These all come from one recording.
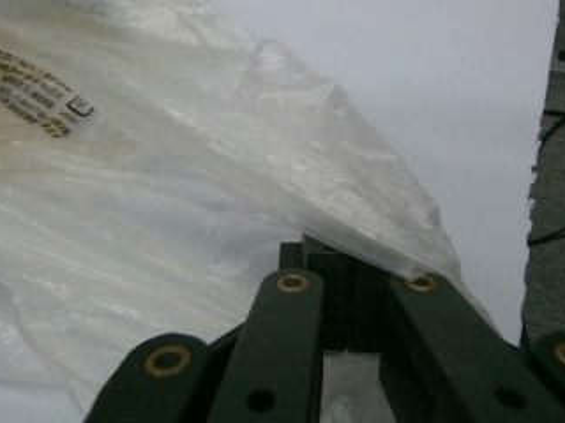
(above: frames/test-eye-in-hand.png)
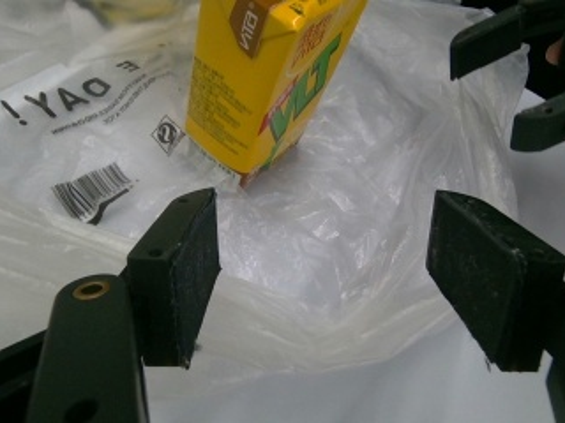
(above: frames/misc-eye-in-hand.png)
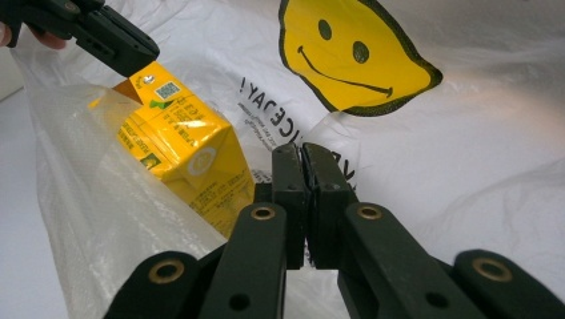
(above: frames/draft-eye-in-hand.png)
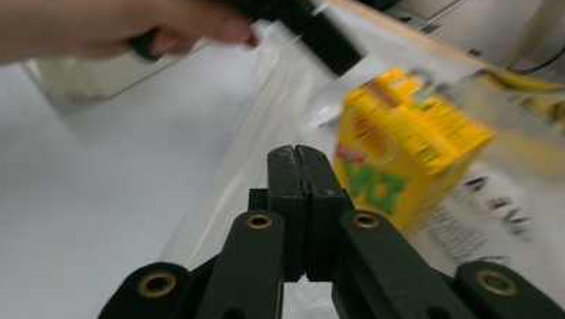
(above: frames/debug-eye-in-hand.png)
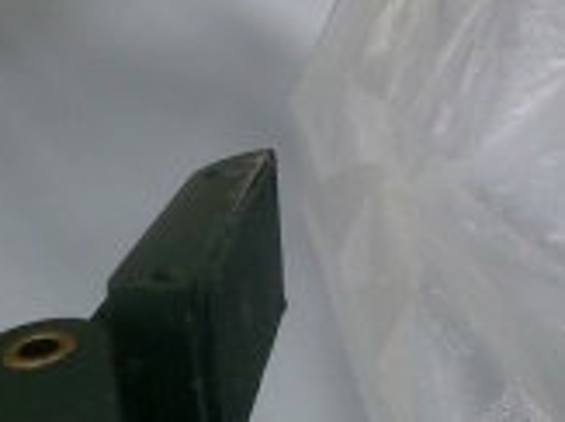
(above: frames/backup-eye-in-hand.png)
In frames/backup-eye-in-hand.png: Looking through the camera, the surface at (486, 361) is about 0.175 metres away.
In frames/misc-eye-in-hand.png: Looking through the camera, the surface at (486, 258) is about 0.078 metres away.
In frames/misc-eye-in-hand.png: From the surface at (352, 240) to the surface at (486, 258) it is 0.140 metres.
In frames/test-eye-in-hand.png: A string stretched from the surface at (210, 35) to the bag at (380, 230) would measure 0.125 metres.
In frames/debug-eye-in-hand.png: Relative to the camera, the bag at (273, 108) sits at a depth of 0.313 metres.
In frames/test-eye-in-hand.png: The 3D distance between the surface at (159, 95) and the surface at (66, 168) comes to 0.045 metres.
